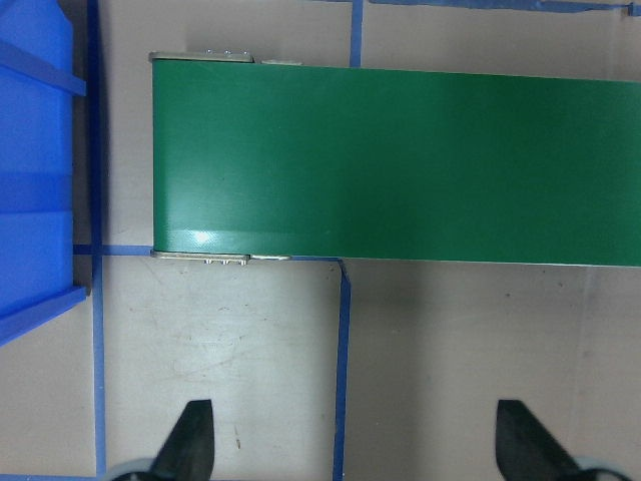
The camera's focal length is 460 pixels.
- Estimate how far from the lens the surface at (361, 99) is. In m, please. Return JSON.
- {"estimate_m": 0.364}
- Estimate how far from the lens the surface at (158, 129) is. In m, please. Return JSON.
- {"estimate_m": 0.365}
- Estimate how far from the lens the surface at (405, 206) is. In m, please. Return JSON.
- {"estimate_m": 0.374}
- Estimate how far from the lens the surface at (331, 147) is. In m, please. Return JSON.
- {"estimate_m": 0.368}
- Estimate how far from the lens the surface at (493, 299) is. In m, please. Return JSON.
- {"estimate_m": 0.458}
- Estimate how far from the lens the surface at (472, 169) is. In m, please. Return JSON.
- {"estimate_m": 0.372}
